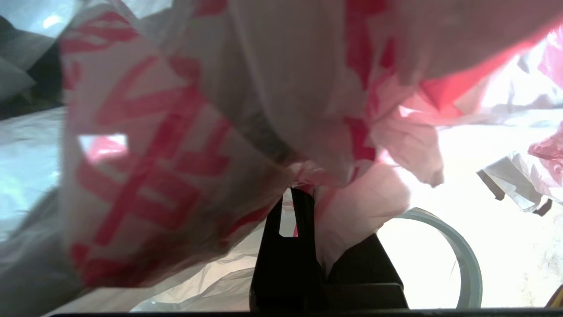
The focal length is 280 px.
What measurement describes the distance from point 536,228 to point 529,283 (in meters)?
0.081

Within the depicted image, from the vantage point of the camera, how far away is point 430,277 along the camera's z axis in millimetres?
371

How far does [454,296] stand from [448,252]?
68 mm

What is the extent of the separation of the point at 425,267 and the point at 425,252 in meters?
0.020

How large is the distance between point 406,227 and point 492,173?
0.114 metres

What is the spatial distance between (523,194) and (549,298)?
0.221 metres

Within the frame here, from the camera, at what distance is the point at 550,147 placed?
0.744 ft

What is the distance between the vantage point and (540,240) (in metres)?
0.385

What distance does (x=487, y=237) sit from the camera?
374 millimetres

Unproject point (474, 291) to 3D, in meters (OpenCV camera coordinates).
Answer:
(0.260, 0.180, 0.380)

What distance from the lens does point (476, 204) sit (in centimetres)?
36.3

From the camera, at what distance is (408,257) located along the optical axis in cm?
36.1

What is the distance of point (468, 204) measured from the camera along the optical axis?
14.24 inches

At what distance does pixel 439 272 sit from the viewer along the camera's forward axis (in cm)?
37.2

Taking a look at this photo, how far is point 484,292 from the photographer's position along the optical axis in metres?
0.388

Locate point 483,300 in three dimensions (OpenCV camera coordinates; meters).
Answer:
(0.280, 0.198, 0.390)

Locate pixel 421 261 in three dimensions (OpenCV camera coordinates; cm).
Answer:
(17.9, 13.3, 36.4)

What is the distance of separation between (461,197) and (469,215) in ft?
0.099
